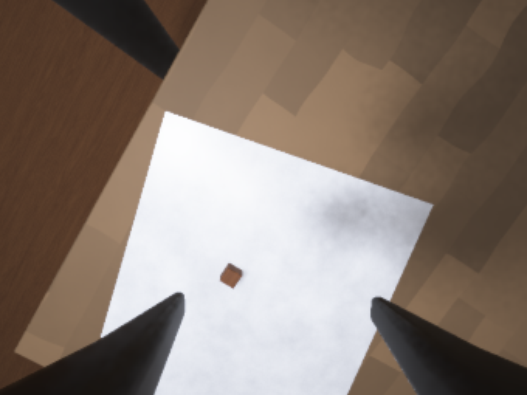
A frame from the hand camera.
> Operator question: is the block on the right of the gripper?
no
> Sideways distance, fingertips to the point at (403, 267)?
right 7.5 inches
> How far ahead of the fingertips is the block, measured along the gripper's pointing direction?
roughly 11.0 inches
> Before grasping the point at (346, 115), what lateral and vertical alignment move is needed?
right 4.1 inches, up 3.5 inches
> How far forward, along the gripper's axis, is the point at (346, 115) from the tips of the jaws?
roughly 12.1 inches
